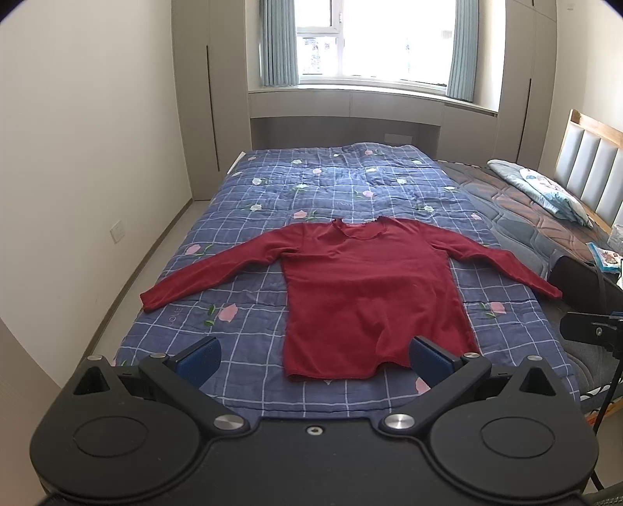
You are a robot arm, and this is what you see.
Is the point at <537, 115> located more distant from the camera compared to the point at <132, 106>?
yes
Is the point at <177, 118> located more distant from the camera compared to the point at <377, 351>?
yes
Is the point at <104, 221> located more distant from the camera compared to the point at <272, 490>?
yes
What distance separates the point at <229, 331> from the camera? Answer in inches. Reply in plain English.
21.2 in.
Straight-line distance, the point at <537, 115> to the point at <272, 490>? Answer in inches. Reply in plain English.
I get 103.1 in.
